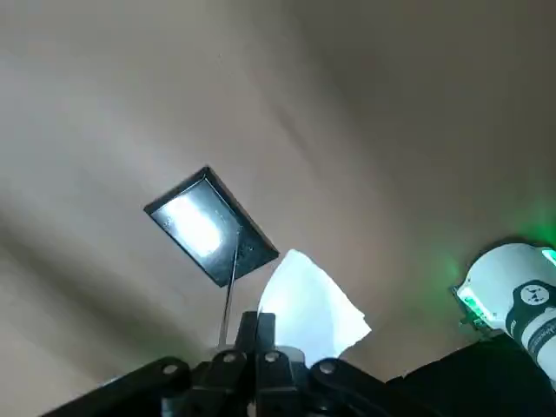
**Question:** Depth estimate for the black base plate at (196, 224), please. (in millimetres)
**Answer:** 565 millimetres.

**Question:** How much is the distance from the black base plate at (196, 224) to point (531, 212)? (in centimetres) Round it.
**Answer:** 59 centimetres.

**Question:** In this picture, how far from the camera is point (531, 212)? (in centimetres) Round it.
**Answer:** 60 centimetres.

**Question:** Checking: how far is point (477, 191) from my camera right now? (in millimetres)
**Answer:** 574 millimetres.

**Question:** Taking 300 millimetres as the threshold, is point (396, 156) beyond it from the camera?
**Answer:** Yes.

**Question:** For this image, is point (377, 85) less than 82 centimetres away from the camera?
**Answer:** Yes.

